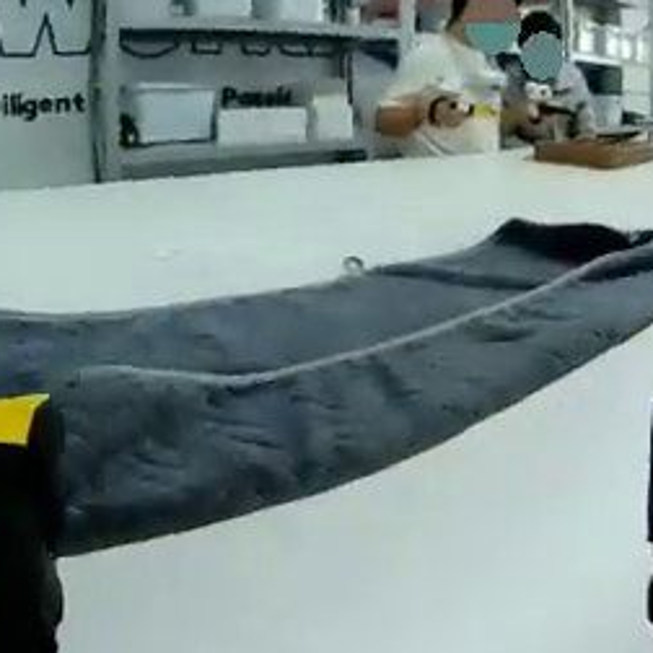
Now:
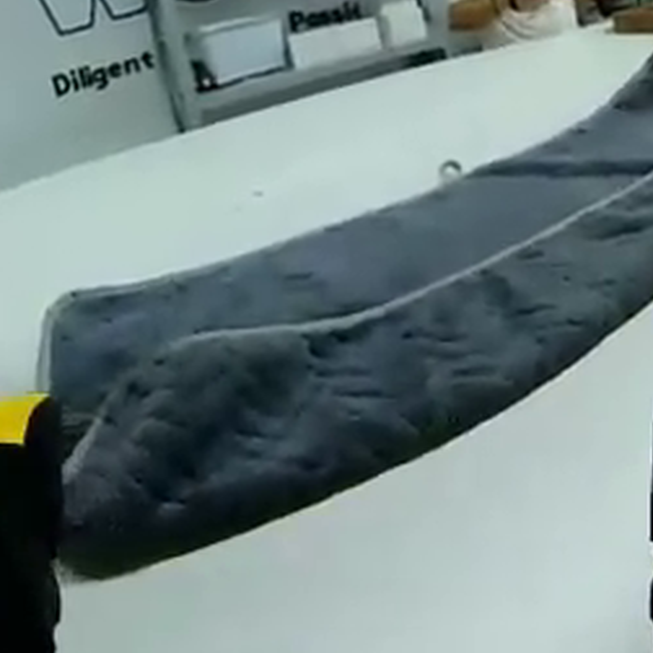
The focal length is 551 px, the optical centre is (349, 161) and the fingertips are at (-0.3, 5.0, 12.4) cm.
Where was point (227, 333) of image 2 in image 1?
[135, 370]
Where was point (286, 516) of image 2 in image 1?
[172, 535]
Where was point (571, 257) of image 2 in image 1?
[452, 354]
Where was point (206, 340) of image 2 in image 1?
[115, 373]
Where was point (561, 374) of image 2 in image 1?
[431, 449]
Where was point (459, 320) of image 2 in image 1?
[344, 393]
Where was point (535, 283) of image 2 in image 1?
[415, 372]
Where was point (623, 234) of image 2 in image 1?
[504, 341]
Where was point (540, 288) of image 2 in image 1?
[419, 377]
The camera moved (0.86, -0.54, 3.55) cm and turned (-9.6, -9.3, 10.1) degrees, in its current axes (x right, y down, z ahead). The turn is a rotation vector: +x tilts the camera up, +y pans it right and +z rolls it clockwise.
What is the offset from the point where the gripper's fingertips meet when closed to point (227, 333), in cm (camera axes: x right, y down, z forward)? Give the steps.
In image 1: (135, 370)
Lens distortion: too large to triangulate
Depth by eye ≈ 24.4 cm
Right of the camera ≈ -5.7 cm
Down from the camera ≈ 8.0 cm
Offset = (right, down, depth) − fingertips = (-5.7, 8.0, 24.4) − (-0.3, 5.0, 12.4) = (-5.4, 3.0, 12.0) cm
Between the fingers? no
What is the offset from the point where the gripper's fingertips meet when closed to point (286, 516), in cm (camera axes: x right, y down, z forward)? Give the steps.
In image 1: (172, 535)
Lens distortion: too large to triangulate
Depth by eye ≈ 17.7 cm
Right of the camera ≈ -2.4 cm
Down from the camera ≈ 13.5 cm
Offset = (right, down, depth) − fingertips = (-2.4, 13.5, 17.7) − (-0.3, 5.0, 12.4) = (-2.1, 8.5, 5.3) cm
Between the fingers? no
